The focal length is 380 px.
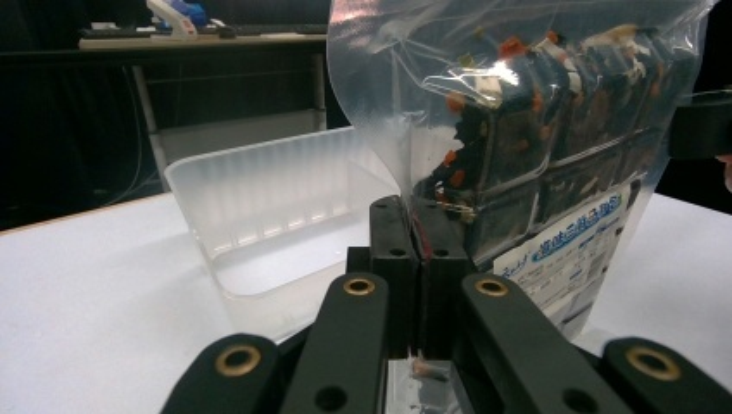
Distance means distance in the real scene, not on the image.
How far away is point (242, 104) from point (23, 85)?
72.4 cm

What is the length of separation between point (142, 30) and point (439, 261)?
1462 mm

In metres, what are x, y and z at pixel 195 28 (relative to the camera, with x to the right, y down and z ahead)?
(-0.506, -0.532, 1.105)

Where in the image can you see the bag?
(534,147)

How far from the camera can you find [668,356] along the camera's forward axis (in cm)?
5.4

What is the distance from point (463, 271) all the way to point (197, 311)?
10.26 inches

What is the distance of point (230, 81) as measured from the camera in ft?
5.20

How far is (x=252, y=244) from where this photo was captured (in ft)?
1.18

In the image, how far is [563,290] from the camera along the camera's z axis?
6.85 inches

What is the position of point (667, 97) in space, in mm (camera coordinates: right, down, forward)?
(124, -45, 153)

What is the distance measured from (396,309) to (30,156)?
71.55 inches

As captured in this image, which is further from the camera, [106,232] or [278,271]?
[106,232]

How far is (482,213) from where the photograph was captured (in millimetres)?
104

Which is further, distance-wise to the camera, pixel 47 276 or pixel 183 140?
pixel 183 140

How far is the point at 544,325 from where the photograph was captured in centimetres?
6.0

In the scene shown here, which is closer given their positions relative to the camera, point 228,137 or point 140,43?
point 140,43

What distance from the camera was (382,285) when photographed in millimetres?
71

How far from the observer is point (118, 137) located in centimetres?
160.9
